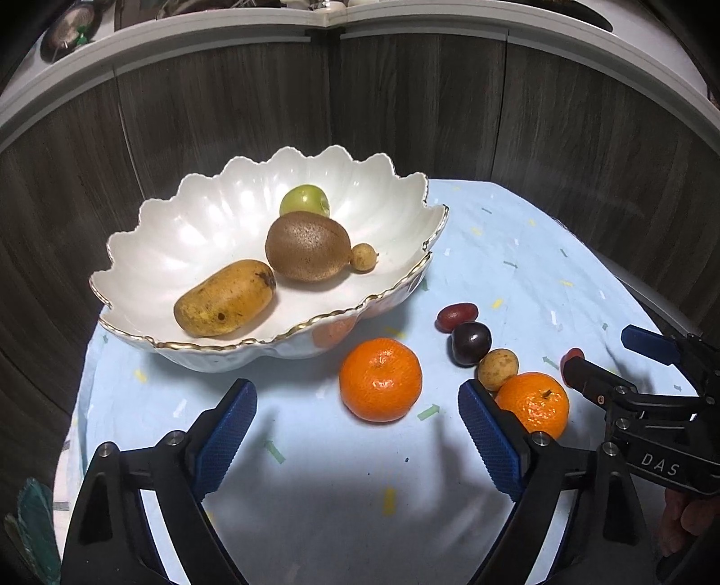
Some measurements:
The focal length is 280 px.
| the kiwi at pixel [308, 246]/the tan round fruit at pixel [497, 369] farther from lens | kiwi |
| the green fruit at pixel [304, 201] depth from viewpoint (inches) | 9.1 |
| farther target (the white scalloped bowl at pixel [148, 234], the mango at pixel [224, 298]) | white scalloped bowl |
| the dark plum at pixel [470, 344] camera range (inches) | 6.2 |
